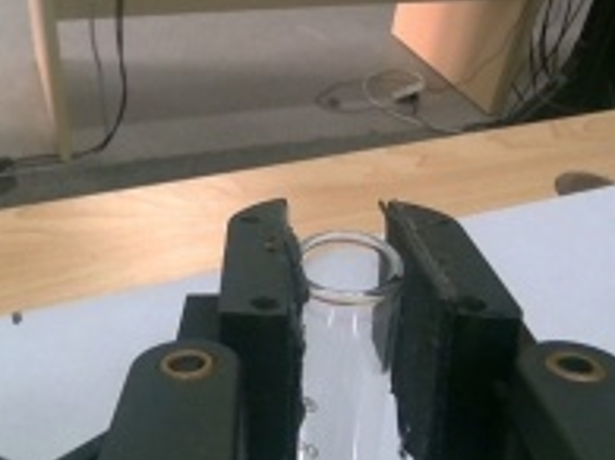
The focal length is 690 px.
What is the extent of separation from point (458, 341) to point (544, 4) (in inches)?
72.08

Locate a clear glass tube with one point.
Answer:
[342,395]

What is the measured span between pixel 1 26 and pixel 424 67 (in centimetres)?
131.2

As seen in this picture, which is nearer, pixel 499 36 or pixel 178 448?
pixel 178 448

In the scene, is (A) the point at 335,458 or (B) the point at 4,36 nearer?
(A) the point at 335,458

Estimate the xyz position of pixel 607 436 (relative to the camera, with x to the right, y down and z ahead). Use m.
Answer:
(0.027, 0.019, 0.063)

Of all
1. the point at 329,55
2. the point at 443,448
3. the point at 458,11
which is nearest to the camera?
the point at 443,448

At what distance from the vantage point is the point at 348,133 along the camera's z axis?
5.720 ft

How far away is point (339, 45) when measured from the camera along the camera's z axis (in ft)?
7.16

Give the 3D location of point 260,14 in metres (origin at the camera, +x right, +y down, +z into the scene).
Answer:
(-0.162, -0.724, 2.317)

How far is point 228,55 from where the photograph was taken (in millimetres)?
2045

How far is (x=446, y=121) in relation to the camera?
1.85 m

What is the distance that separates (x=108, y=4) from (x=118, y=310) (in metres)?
1.23

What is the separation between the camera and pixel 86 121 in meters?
1.68

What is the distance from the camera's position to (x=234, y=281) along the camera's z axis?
86mm

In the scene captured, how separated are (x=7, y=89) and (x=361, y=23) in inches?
45.93

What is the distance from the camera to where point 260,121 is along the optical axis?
174.6cm

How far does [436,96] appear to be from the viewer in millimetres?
1968
